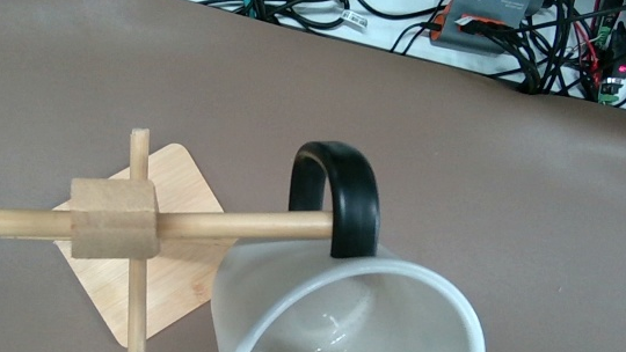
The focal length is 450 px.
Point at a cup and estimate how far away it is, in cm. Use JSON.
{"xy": [364, 339], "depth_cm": 22.5}
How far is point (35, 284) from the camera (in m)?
0.45
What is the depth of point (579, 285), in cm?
57.0
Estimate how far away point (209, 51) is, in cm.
49.1
